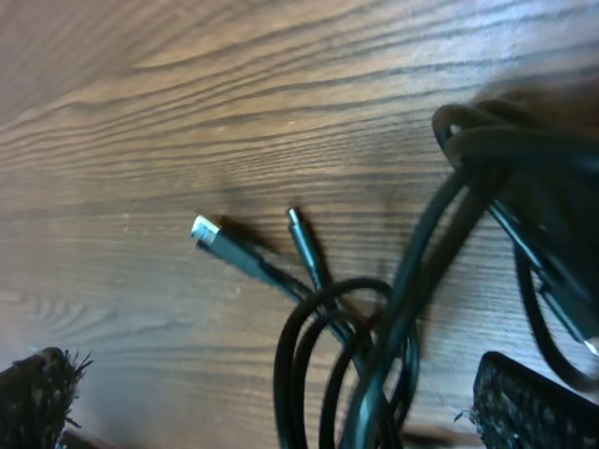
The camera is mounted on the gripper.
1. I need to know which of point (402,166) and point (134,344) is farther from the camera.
point (134,344)
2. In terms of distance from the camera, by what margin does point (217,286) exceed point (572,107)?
11.6 cm
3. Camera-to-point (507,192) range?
13.0 cm
